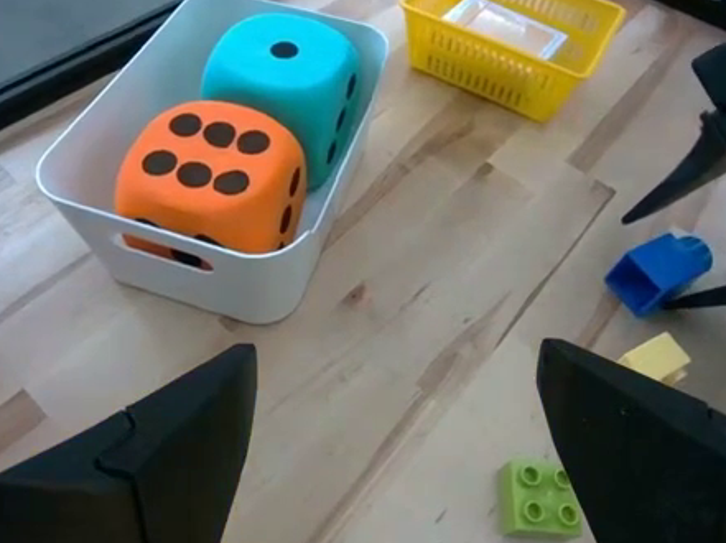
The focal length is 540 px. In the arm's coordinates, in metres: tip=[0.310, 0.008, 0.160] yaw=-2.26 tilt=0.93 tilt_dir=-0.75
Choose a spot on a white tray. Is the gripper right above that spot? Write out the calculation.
White tray: at (214, 273)
Spot straight below the gripper: (343, 510)
Offset right in the picture ≈ -0.068 m
Offset up in the picture ≈ 0.100 m
Picture right, in the arm's axes = (cos(yaw), sin(yaw)) = (cos(-2.26), sin(-2.26)) = (-0.636, -0.772)
Picture up, in the arm's axes = (-sin(yaw), cos(yaw)) = (0.772, -0.636)
Move = offset right · picture right + offset up · picture up = -0.068 · (-0.636, -0.772) + 0.100 · (0.772, -0.636) = (0.120, -0.011) m
Goal = tip + move = (0.310, 0.008) + (0.120, -0.011) = (0.430, -0.003) m
Distance to move = √(0.120² + (-0.011)²) = 0.121 m
Lined up (within 0.02 m)? 0.121 ≥ 0.02, so no
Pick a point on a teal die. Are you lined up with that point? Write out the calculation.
Teal die: at (283, 76)
Spot straight below the gripper: (343, 510)
Offset right in the picture ≈ -0.041 m
Offset up in the picture ≈ 0.213 m
Picture right, in the arm's axes = (cos(yaw), sin(yaw)) = (cos(-2.26), sin(-2.26)) = (-0.636, -0.772)
Picture up, in the arm's axes = (-sin(yaw), cos(yaw)) = (0.772, -0.636)
Move = offset right · picture right + offset up · picture up = -0.041 · (-0.636, -0.772) + 0.213 · (0.772, -0.636) = (0.191, -0.104) m
Goal = tip + move = (0.310, 0.008) + (0.191, -0.104) = (0.501, -0.096) m
Distance to move = √(0.191² + (-0.104)²) = 0.217 m
Lined up (within 0.02 m)? 0.217 ≥ 0.02, so no
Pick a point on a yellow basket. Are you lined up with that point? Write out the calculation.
Yellow basket: at (511, 35)
Spot straight below the gripper: (343, 510)
Offset right in the picture ≈ 0.128 m
Offset up in the picture ≈ 0.340 m
Picture right, in the arm's axes = (cos(yaw), sin(yaw)) = (cos(-2.26), sin(-2.26)) = (-0.636, -0.772)
Picture up, in the arm's axes = (-sin(yaw), cos(yaw)) = (0.772, -0.636)
Move = offset right · picture right + offset up · picture up = 0.128 · (-0.636, -0.772) + 0.340 · (0.772, -0.636) = (0.181, -0.315) m
Goal = tip + move = (0.310, 0.008) + (0.181, -0.315) = (0.491, -0.307) m
Distance to move = √(0.181² + (-0.315)²) = 0.363 m
Lined up (within 0.02 m)? 0.363 ≥ 0.02, so no
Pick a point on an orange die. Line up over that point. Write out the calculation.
Orange die: at (211, 176)
Spot straight below the gripper: (343, 510)
Offset right in the picture ≈ -0.070 m
Offset up in the picture ≈ 0.135 m
Picture right, in the arm's axes = (cos(yaw), sin(yaw)) = (cos(-2.26), sin(-2.26)) = (-0.636, -0.772)
Picture up, in the arm's axes = (-sin(yaw), cos(yaw)) = (0.772, -0.636)
Move = offset right · picture right + offset up · picture up = -0.070 · (-0.636, -0.772) + 0.135 · (0.772, -0.636) = (0.149, -0.032) m
Goal = tip + move = (0.310, 0.008) + (0.149, -0.032) = (0.459, -0.024) m
Distance to move = √(0.149² + (-0.032)²) = 0.152 m
Already lined up (within 0.02 m)? 0.152 ≥ 0.02, so no
